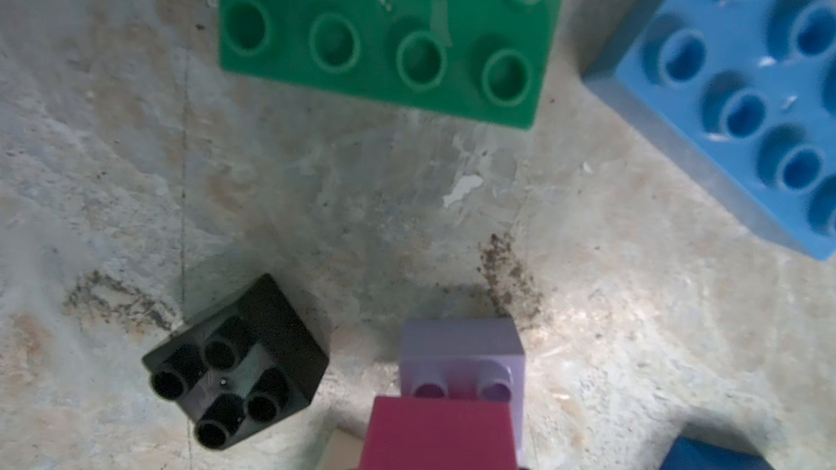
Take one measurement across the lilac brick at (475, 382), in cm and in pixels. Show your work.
True size ≈ 3.2 cm
Endpoints: (400, 379), (523, 384)
Apparent size = sqrt((523 - 400)^2 + (384 - 379)^2) = 123 px
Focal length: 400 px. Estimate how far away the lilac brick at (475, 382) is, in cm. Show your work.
Depth = focal length * true size / apparent size = 400 * 3.2 / 123 = 10.4 cm
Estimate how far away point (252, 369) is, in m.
0.101
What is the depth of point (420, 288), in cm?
11.3
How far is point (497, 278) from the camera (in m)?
0.112
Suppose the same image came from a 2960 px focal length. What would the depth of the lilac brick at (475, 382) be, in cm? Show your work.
Depth = focal length * true size / apparent size = 2960 * 3.2 / 123 = 77.0 cm
